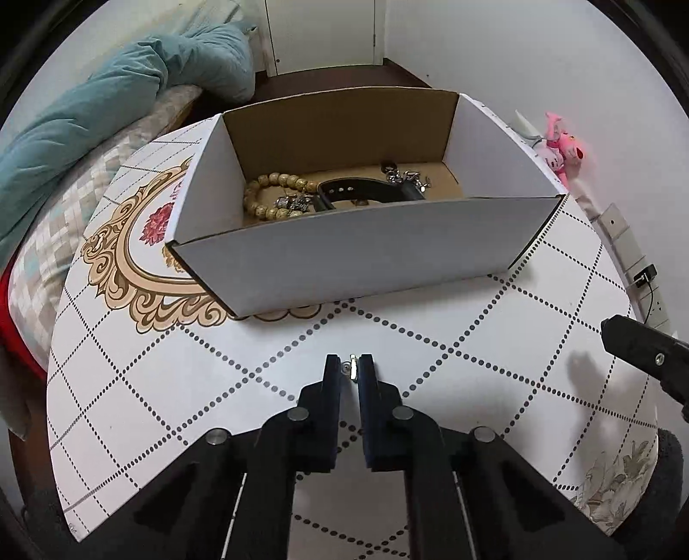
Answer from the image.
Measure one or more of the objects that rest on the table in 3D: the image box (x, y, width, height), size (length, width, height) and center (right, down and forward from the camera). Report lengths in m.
white cardboard box: [165, 87, 400, 229], [0.182, 0.128, 0.071], [0.014, -0.062, 0.149] m

